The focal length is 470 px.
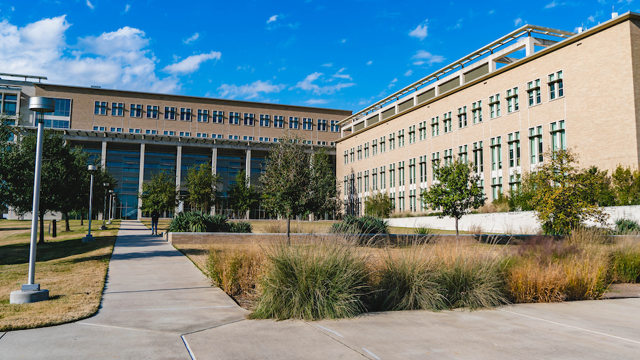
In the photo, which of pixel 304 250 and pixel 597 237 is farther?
pixel 597 237

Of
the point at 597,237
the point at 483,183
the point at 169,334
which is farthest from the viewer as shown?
the point at 483,183

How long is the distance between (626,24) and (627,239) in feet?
96.5

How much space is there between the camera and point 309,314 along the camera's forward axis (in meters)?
7.38

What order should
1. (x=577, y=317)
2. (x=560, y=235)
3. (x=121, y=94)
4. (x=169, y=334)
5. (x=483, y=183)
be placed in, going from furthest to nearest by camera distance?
1. (x=121, y=94)
2. (x=483, y=183)
3. (x=560, y=235)
4. (x=577, y=317)
5. (x=169, y=334)

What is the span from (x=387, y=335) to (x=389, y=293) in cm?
221

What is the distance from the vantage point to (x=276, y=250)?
26.6ft

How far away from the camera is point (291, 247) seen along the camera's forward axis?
8090 mm

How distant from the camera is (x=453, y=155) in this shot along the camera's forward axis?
52.3m

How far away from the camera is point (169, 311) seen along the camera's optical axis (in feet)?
25.9

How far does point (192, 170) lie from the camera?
62299 mm

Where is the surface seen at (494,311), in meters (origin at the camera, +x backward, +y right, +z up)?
(-8.09, 3.04, -2.29)

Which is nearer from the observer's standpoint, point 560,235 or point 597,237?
point 597,237

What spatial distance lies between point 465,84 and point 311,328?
48.6 meters

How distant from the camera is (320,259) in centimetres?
778

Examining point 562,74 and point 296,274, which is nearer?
point 296,274

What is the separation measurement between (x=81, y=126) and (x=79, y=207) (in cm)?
5350

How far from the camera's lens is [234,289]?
33.3 feet

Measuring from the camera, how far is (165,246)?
71.4 ft

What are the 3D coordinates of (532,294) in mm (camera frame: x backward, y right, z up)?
(-9186, 4218, -2279)

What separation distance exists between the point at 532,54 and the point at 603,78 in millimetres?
8095

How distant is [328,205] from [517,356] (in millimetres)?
21226

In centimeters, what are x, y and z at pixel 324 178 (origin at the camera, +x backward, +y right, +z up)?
(-2576, 25, 6)
